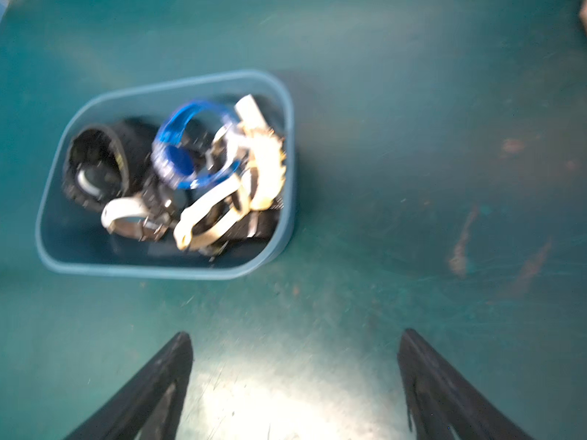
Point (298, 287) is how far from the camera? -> 22.8 centimetres.
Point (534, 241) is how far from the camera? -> 19.8 centimetres.
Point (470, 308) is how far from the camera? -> 19.7 centimetres.
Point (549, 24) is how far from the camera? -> 23.3 centimetres.
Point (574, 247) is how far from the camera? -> 19.2 centimetres.
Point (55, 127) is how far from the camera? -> 34.8 centimetres.
